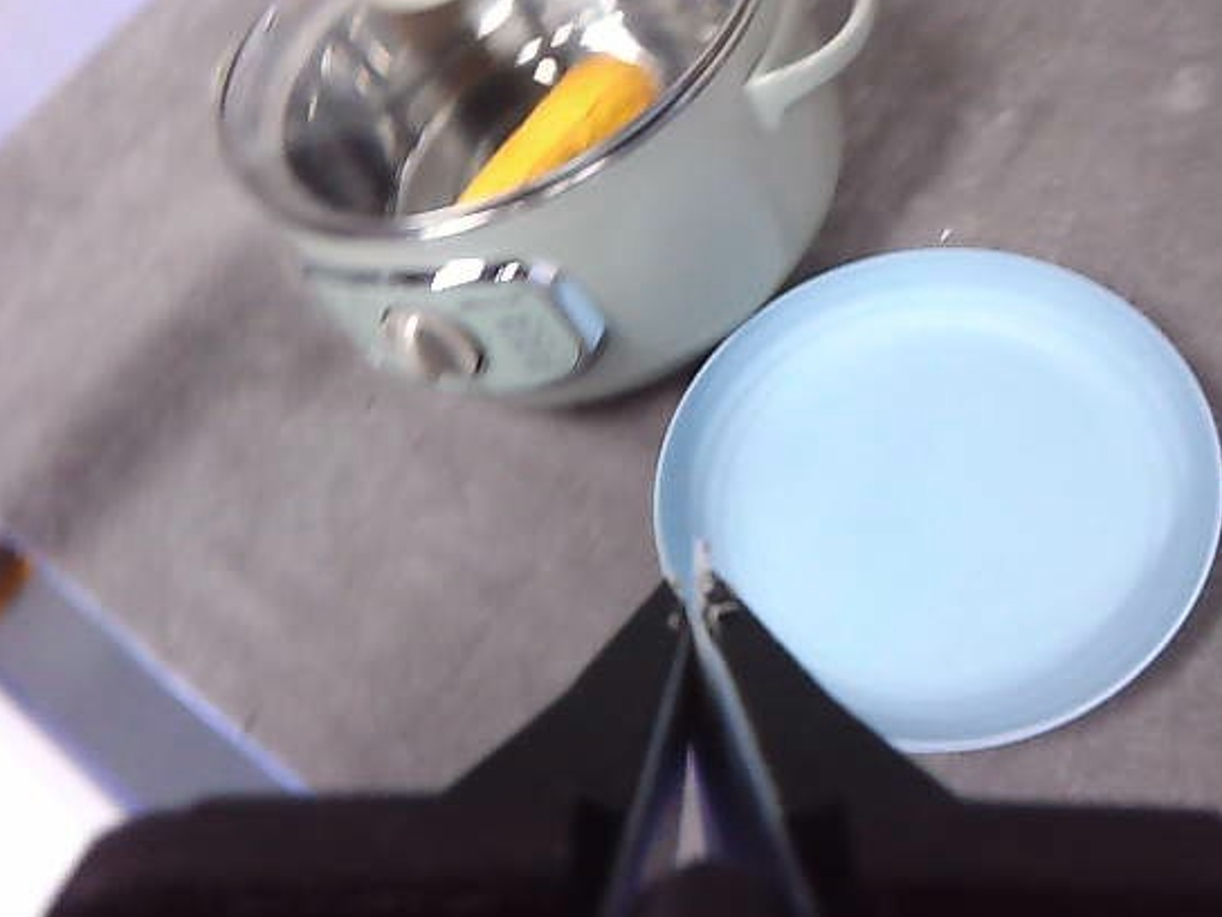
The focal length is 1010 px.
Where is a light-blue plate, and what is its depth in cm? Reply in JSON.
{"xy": [942, 464], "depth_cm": 38.6}
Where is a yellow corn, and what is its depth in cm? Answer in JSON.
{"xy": [603, 93], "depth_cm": 44.5}
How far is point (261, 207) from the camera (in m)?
0.387
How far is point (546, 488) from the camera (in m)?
0.441
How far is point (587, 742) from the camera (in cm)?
8.7
